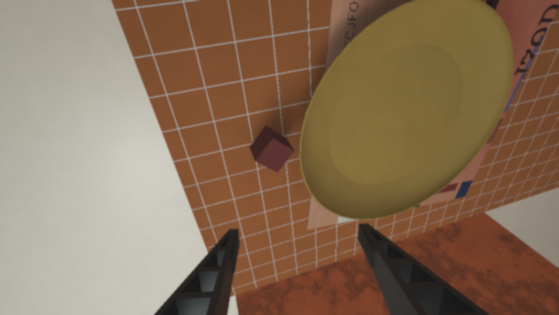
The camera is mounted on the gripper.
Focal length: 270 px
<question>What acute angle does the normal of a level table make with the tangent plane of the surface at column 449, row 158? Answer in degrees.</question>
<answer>69 degrees</answer>
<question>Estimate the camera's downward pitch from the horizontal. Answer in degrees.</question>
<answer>54 degrees</answer>
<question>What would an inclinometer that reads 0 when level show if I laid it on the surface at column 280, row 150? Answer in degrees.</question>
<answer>1 degree</answer>
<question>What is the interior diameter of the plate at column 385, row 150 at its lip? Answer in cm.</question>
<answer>26.6 cm</answer>
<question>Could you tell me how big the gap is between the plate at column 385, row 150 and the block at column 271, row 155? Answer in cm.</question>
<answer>0.6 cm</answer>
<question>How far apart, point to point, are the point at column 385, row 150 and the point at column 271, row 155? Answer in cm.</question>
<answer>16.4 cm</answer>
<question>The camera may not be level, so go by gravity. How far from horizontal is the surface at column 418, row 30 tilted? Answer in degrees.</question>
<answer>16 degrees</answer>
